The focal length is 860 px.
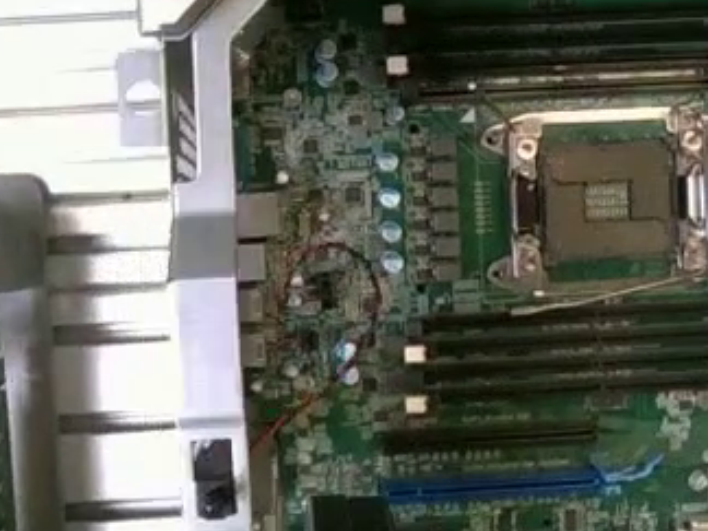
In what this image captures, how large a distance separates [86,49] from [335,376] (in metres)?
0.18

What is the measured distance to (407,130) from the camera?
36.2 cm

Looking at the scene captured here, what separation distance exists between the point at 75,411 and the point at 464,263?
181 mm

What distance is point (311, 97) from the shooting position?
35.8 cm

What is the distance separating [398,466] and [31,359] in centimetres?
16.5

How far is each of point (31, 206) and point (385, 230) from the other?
0.15 metres

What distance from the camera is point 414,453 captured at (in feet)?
1.20

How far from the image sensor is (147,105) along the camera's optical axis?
368 millimetres

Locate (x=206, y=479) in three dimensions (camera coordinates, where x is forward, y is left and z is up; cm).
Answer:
(20.9, 3.6, -5.3)

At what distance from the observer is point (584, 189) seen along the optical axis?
1.207 feet

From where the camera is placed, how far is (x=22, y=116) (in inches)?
14.38

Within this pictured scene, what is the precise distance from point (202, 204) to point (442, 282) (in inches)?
6.42

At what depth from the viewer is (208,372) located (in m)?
0.21

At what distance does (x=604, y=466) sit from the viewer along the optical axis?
0.37 metres

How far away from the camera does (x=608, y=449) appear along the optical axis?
37.3 cm

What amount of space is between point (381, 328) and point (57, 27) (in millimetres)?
191

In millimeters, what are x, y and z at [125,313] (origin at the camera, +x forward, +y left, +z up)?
(370, 100, -21)

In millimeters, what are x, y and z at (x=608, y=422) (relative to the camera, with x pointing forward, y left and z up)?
(373, -107, -67)
